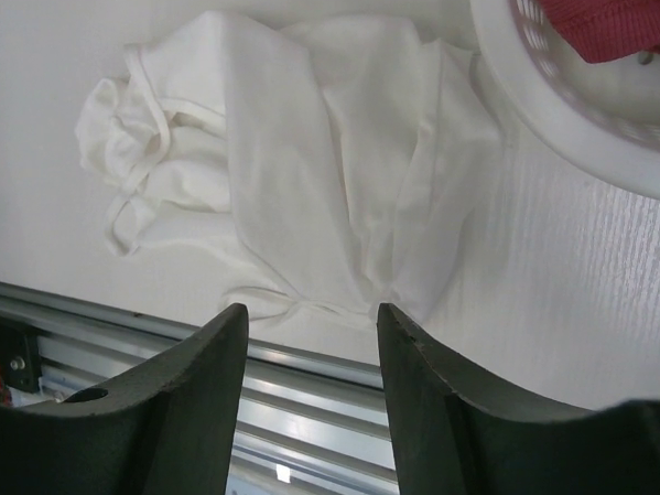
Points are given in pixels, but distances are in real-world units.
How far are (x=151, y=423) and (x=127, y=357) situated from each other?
337 millimetres

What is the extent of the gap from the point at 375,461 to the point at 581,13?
259mm

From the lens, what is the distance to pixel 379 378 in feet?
0.872

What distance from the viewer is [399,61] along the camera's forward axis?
0.639 feet

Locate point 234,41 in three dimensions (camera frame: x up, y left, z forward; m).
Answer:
(0.102, 0.047, 0.212)

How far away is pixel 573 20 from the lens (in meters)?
0.148

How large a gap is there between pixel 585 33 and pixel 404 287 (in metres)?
0.117

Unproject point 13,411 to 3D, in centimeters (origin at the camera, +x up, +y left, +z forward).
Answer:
(-1.5, 2.9, 3.8)

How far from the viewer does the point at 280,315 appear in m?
0.283

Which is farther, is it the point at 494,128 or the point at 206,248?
the point at 206,248

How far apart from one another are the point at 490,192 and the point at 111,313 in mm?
312

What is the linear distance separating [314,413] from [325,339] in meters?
0.057

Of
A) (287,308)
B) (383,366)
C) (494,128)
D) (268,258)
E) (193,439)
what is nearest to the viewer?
(193,439)

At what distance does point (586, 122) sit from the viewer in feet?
0.397

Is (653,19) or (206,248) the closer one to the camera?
(653,19)

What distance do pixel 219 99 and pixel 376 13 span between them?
0.096 metres

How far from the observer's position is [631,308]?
0.201 metres

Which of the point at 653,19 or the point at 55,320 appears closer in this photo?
the point at 653,19

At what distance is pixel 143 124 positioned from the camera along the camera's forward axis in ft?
0.838

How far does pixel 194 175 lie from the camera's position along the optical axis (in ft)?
0.815

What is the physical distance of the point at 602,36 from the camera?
0.145 m

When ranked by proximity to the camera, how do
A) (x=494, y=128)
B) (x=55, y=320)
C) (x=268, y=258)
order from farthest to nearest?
(x=55, y=320), (x=268, y=258), (x=494, y=128)

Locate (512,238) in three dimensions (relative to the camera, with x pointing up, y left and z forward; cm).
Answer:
(0.4, -9.1, 21.6)
